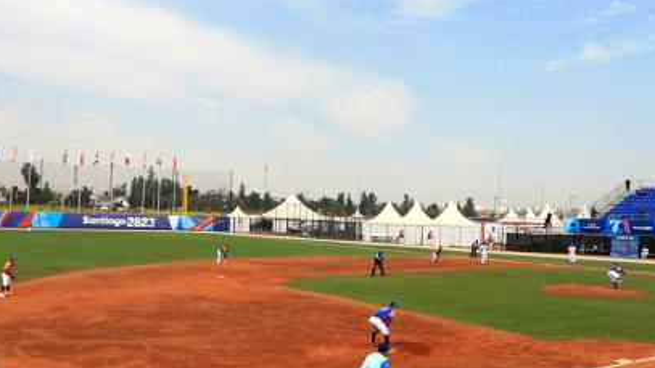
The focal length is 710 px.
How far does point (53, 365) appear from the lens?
20088 millimetres

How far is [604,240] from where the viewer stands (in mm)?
69287

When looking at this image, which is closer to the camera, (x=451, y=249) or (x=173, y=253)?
(x=173, y=253)

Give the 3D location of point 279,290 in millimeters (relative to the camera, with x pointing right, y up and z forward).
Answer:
(-2149, -5208, 36422)

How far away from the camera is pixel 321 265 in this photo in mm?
52086

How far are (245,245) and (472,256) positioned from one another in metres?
24.4

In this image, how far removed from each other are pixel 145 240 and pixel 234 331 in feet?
185

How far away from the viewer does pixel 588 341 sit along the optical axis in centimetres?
2285

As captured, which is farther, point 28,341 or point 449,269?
point 449,269

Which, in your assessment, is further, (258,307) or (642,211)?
(642,211)

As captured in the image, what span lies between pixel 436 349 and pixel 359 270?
2641cm

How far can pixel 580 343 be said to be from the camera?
22594mm

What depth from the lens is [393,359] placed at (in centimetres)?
2066

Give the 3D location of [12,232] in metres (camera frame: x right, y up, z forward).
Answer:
(-33.02, -5.01, 85.11)

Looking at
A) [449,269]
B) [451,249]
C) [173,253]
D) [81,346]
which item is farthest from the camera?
[451,249]

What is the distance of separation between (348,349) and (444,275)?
960 inches

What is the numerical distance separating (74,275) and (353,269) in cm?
1709

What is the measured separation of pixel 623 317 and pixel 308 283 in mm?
17615

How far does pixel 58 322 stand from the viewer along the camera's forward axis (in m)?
26.7

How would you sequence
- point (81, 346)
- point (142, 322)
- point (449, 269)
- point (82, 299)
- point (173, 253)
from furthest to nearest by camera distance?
point (173, 253)
point (449, 269)
point (82, 299)
point (142, 322)
point (81, 346)

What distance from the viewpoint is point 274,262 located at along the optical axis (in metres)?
53.8

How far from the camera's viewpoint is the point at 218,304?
103ft

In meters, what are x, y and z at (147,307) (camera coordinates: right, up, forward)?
(-6.78, -4.81, 30.05)
